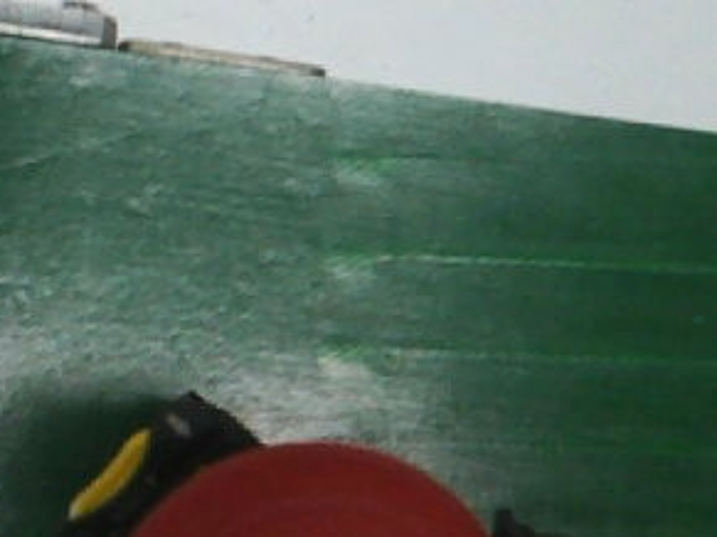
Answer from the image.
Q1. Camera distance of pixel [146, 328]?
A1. ~0.182 m.

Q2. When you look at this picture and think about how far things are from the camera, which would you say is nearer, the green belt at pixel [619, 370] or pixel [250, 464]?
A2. Pixel [250, 464].

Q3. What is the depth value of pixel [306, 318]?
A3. ~0.187 m.

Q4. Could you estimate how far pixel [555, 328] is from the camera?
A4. ~0.194 m.

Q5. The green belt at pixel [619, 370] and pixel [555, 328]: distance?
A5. ~0.012 m.

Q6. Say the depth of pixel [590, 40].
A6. ~0.281 m.

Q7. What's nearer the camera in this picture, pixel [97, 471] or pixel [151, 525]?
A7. Pixel [151, 525].

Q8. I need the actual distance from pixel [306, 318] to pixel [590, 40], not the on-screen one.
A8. ~0.127 m.

